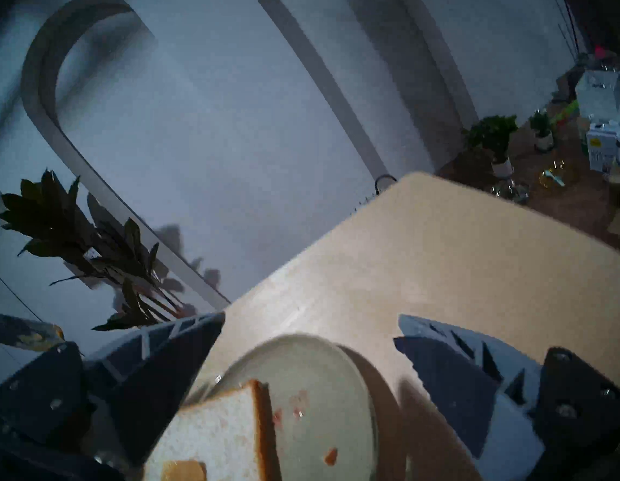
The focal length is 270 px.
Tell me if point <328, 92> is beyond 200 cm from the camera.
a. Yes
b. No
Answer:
b.
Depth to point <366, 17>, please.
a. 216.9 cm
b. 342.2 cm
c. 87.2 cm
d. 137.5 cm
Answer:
d.
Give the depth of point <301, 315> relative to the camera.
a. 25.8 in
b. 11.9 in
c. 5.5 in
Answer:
b.
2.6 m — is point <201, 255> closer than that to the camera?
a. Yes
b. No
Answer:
a.
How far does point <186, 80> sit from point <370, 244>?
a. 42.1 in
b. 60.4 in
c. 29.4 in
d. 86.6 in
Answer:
b.
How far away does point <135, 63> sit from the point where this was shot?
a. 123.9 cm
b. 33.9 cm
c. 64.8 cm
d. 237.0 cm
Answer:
a.
